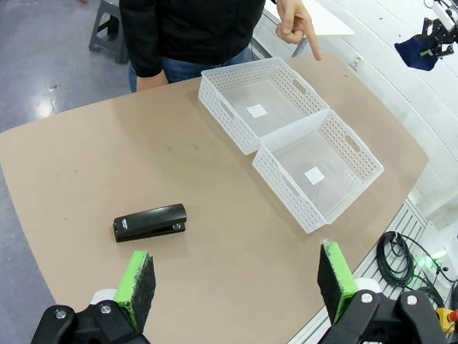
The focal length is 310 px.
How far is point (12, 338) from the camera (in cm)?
88.2
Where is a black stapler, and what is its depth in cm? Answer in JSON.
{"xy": [167, 219], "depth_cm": 47.2}
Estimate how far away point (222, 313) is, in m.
0.46
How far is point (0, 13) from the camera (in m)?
1.92
